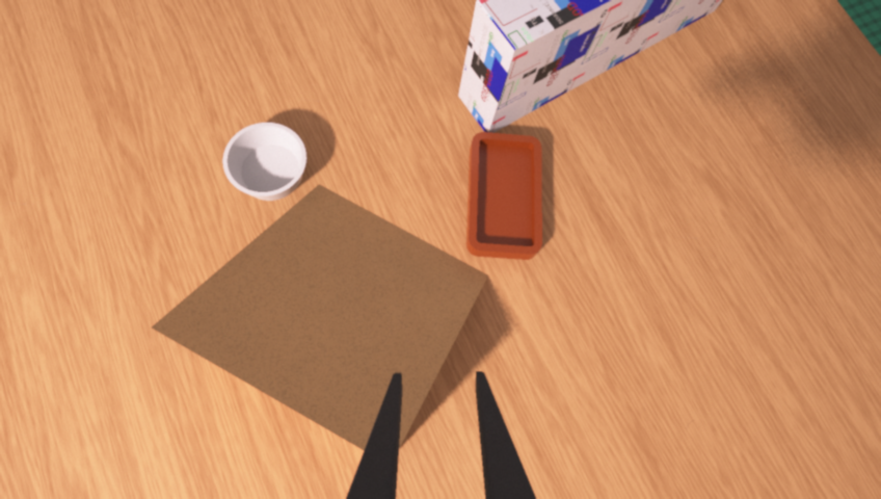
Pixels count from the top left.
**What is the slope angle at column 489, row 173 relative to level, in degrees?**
0

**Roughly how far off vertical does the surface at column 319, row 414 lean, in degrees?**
57

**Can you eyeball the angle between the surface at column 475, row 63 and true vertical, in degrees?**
0

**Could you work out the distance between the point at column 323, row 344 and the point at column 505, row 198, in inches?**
7

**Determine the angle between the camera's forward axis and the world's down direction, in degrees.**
18

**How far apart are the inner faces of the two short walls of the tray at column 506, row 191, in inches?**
3

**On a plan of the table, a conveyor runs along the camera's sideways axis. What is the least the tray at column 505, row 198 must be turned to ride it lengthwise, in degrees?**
87

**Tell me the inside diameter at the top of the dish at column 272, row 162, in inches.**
2

